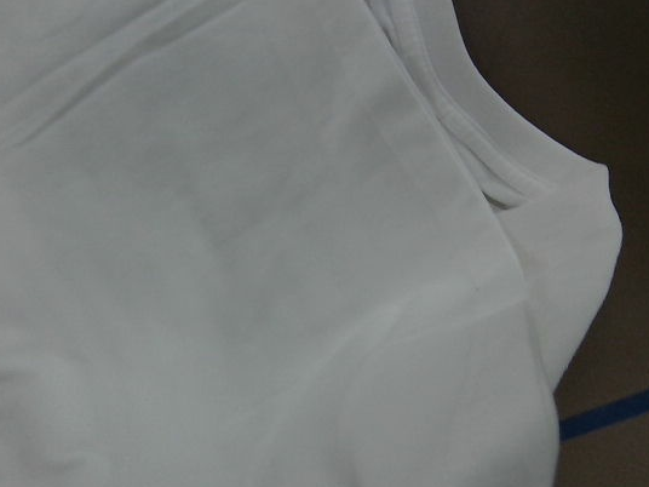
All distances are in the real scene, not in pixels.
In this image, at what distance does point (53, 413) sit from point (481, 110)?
0.29m

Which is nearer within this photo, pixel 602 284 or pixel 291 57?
pixel 602 284

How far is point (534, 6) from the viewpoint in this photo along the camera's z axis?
0.26 m

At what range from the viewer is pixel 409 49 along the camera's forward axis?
0.879ft

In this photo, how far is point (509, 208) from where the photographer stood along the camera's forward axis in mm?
271

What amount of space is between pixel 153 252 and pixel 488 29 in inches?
8.26

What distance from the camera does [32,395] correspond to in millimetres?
337

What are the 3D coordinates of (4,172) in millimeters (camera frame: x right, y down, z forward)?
(-187, -41, 330)

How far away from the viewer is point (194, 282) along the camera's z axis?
0.31 m

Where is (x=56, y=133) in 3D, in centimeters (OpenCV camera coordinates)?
(-15.2, -6.2, 31.9)

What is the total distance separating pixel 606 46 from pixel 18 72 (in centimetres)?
30.8

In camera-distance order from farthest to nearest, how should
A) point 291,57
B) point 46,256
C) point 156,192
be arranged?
point 46,256, point 156,192, point 291,57

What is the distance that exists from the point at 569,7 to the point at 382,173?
11.5 centimetres

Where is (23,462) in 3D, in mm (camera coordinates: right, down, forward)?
(-182, 132, 343)

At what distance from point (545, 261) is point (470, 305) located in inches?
1.66

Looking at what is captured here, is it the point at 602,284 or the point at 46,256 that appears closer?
the point at 602,284

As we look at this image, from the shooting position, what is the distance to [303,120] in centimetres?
28.4

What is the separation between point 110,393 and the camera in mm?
330

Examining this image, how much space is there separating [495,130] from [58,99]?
0.24m

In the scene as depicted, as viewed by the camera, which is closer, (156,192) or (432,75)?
(432,75)

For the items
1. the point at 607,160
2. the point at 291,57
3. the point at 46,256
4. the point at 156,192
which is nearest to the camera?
the point at 607,160

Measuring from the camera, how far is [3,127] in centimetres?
32.6

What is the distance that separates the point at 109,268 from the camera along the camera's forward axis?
0.32 metres
